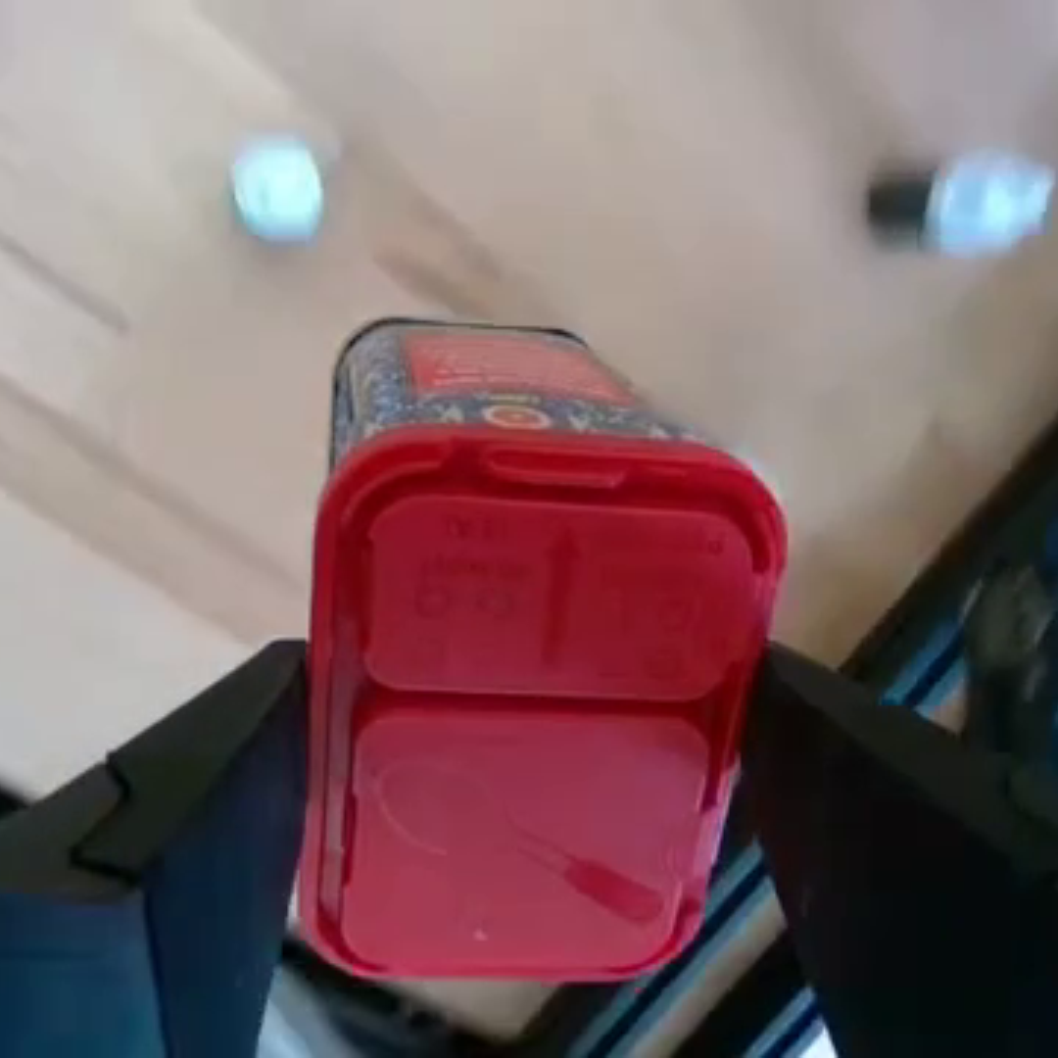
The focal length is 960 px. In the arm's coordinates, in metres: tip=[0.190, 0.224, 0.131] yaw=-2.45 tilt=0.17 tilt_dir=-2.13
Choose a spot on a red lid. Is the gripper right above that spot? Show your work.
Red lid: pixel (345, 768)
Spot straight below the gripper: (535, 687)
Error right in the image ≈ -0.022 m
Error up in the image ≈ -0.004 m
Image right, in the arm's axes = (cos(yaw), sin(yaw)) = (cos(-2.45), sin(-2.45)) = (-0.770, -0.638)
Image up, in the arm's axes = (-sin(yaw), cos(yaw)) = (0.638, -0.770)
Move = error right · image right + error up · image up = -0.022 · (-0.770, -0.638) + (-0.004) · (0.638, -0.770) = (0.014, 0.017) m
Target = tip + move = (0.190, 0.224) + (0.014, 0.017) = (0.204, 0.241) m
Length of the move = √(0.014² + 0.017²) = 0.022 m
Lined up (within 0.02 m)? 0.022 ≥ 0.02, so no
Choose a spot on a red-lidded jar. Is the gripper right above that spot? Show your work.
Red-lidded jar: pixel (536, 677)
Spot straight below the gripper: (535, 687)
Error right in the image ≈ -0.003 m
Error up in the image ≈ 0.006 m
Image right, in the arm's axes = (cos(yaw), sin(yaw)) = (cos(-2.45), sin(-2.45)) = (-0.770, -0.638)
Image up, in the arm's axes = (-sin(yaw), cos(yaw)) = (0.638, -0.770)
Move = error right · image right + error up · image up = -0.003 · (-0.770, -0.638) + 0.006 · (0.638, -0.770) = (0.006, -0.003) m
Target = tip + move = (0.190, 0.224) + (0.006, -0.003) = (0.196, 0.221) m
Length of the move = √(0.006² + (-0.003)²) = 0.007 m
Lined up (within 0.02 m)? 0.007 < 0.02, so yes
